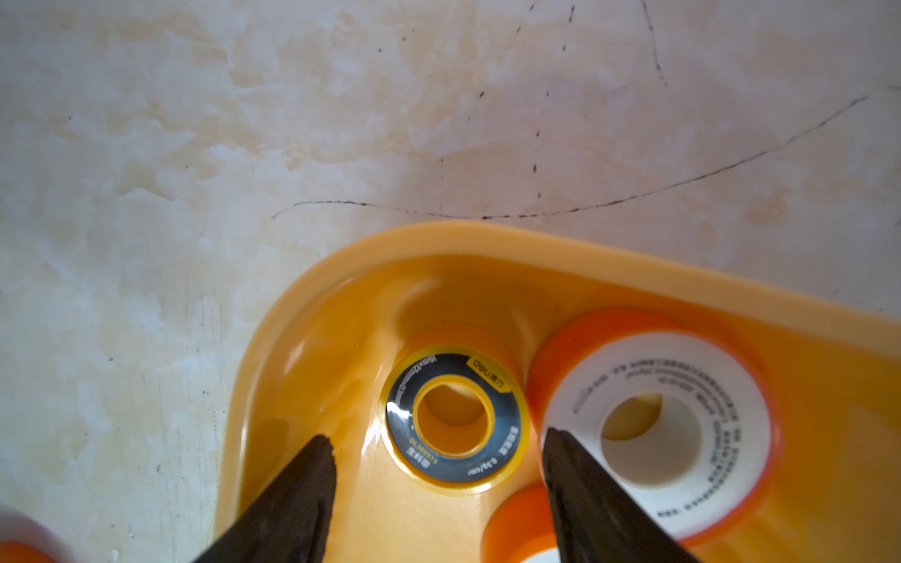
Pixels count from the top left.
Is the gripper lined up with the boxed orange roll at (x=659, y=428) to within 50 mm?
no
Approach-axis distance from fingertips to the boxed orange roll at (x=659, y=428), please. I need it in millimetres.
14 mm
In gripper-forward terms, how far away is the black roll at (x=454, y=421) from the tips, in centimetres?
1.7 cm
